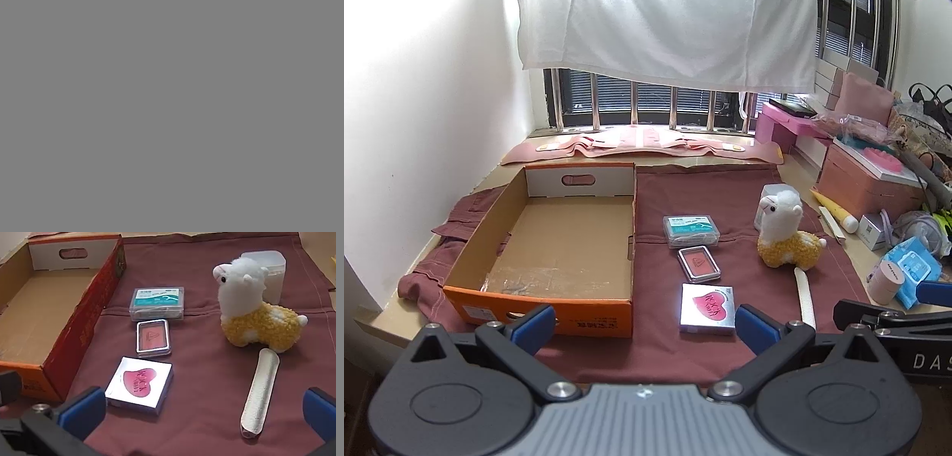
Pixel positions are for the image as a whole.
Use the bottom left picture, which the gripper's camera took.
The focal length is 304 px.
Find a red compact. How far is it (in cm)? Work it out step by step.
Pixel: (153, 337)
Edges: (136, 340), (169, 336)
Size in pixels = sqrt((169 - 136)^2 + (340 - 336)^2) = 33 px
Physical size: about 4.7 cm
Depth = focal length * physical size / size in pixels = 304 * 4.7 / 33 = 43.3 cm
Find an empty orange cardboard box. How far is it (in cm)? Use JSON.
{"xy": [15, 317], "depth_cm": 47.4}
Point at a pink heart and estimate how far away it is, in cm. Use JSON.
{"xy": [139, 384], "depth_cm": 34.8}
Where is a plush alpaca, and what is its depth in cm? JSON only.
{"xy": [254, 309], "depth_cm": 37.8}
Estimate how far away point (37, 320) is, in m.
0.466
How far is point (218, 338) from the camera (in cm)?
42.7
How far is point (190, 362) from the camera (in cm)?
39.5
